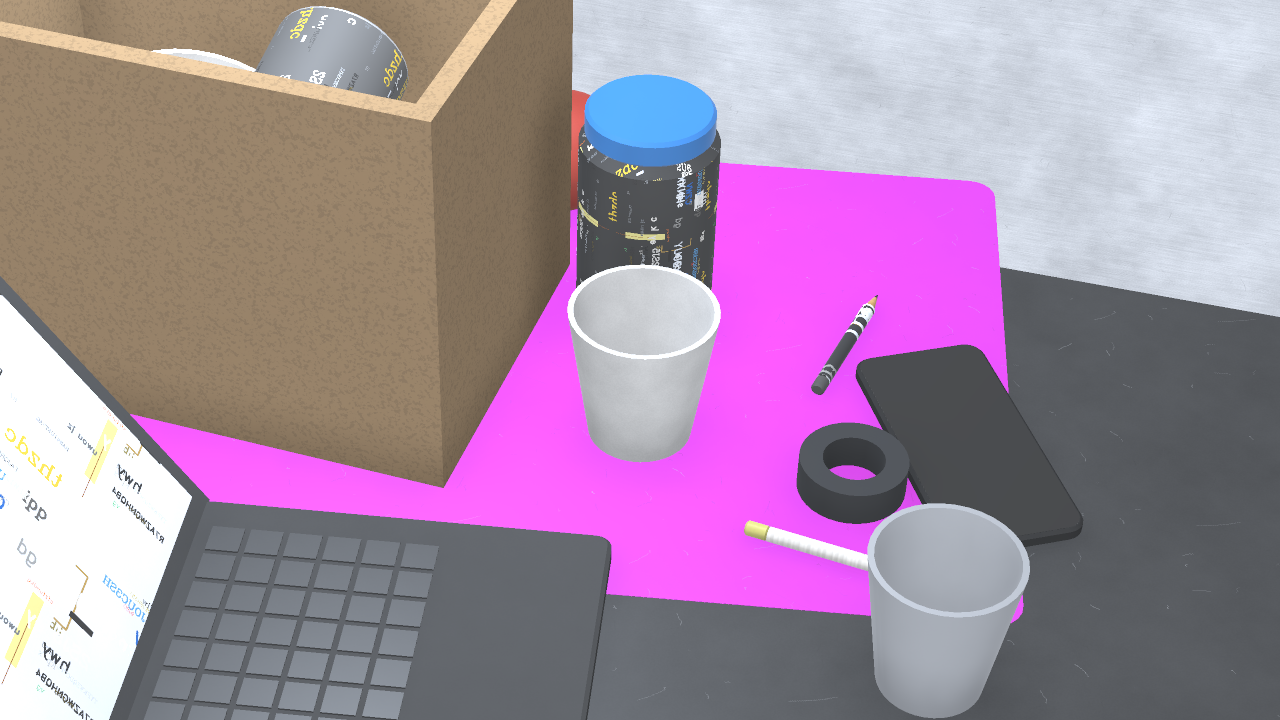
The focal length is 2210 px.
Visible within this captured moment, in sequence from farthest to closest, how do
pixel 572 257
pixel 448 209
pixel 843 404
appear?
pixel 572 257, pixel 843 404, pixel 448 209

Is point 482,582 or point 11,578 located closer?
point 11,578

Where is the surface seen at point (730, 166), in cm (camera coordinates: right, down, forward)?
(5.5, -11.8, 134.9)

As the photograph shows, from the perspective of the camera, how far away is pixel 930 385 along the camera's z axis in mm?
1179

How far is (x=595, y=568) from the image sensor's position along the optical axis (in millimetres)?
1059

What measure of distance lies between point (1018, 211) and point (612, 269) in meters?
0.624

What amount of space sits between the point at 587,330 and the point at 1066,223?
64.7cm

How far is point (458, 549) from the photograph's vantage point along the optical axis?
1066 mm

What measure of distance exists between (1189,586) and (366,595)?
399 millimetres

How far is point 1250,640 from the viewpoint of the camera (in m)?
1.052

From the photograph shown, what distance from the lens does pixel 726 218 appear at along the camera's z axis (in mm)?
1306

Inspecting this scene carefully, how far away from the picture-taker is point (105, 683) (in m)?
0.972

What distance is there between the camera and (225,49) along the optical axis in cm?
123.1

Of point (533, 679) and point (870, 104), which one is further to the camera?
point (870, 104)

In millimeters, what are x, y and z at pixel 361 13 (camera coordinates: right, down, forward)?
(-150, -186, 1188)

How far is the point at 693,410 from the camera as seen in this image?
1131mm

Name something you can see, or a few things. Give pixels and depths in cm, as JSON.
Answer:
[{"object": "jar", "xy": [648, 178], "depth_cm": 113.3}, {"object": "pen", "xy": [844, 347], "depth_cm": 120.3}]

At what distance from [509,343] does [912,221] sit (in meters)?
0.276
